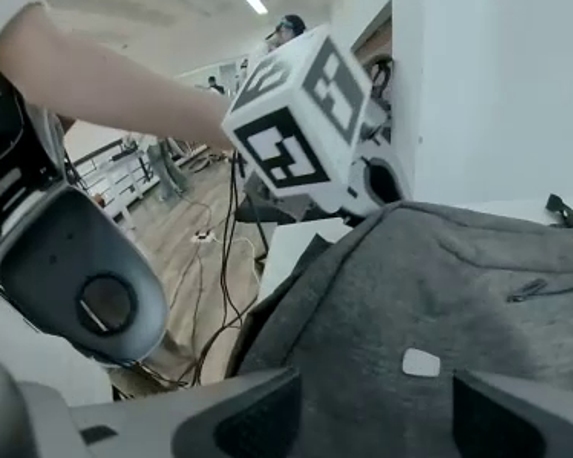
the surface at (449, 114)/the surface at (192, 248) closer to camera: The surface at (449, 114)
the surface at (267, 80) distance from viewpoint: 5.2 in
closest between the surface at (442, 319) and the surface at (262, 198): The surface at (442, 319)
deeper object, the surface at (549, 229) vs the surface at (494, 52): The surface at (494, 52)
d(the surface at (262, 198), the surface at (494, 52)): 32.4 in
